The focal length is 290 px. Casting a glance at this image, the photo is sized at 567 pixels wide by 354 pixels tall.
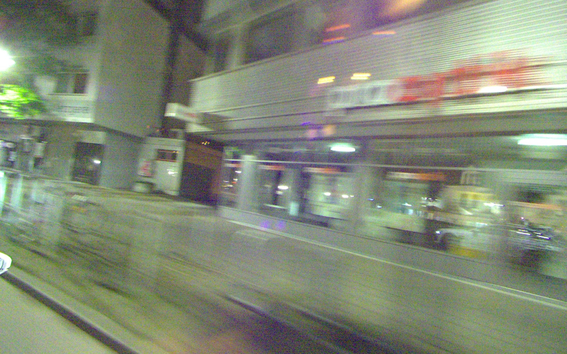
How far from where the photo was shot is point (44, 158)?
17.6 meters

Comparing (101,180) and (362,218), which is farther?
(101,180)

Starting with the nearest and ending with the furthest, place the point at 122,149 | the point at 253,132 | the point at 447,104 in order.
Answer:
the point at 447,104
the point at 253,132
the point at 122,149

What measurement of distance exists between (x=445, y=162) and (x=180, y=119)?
934cm

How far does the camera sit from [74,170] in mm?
16532

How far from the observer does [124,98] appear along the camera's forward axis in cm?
1689

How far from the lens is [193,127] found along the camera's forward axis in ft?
34.7

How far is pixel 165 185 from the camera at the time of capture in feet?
58.3

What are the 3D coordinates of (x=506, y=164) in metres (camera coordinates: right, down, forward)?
(6.48, -0.57, 8.50)

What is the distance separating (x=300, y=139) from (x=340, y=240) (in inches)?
129

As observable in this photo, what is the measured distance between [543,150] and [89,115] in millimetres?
18243

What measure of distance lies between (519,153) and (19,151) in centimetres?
2539

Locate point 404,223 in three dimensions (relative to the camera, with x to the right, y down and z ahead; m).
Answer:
(3.07, 0.96, 7.46)

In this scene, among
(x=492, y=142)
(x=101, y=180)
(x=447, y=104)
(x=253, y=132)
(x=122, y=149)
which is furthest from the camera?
(x=122, y=149)

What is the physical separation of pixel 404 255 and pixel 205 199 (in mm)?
15529

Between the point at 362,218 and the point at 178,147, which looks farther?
the point at 178,147

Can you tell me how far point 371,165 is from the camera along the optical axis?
7.53 metres

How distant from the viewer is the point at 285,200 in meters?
10.0

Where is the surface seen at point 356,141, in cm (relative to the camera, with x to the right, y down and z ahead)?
(195, -114, 791)

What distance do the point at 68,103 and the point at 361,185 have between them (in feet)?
54.4

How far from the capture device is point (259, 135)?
9.59m

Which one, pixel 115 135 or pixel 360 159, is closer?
pixel 360 159

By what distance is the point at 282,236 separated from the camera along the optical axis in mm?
8617
